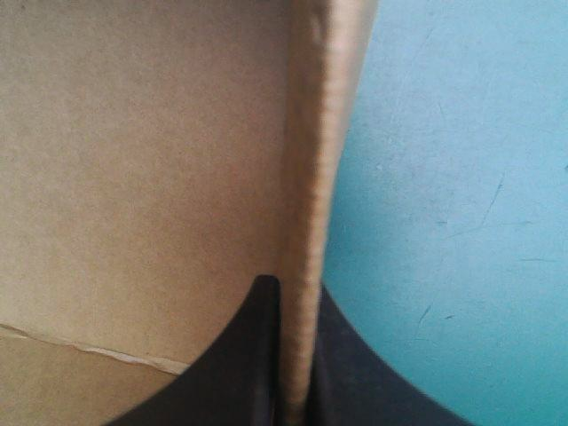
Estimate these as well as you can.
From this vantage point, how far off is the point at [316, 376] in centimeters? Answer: 7.5 centimeters
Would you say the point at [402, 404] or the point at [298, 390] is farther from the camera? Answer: the point at [298, 390]
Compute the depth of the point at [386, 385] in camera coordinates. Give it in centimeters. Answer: 7.1 centimeters
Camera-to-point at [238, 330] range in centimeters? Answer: 8.8 centimeters
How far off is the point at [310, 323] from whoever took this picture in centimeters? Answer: 9.2 centimeters
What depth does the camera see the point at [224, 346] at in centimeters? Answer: 8.3 centimeters
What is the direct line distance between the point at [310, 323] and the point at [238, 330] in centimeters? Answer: 1.5 centimeters
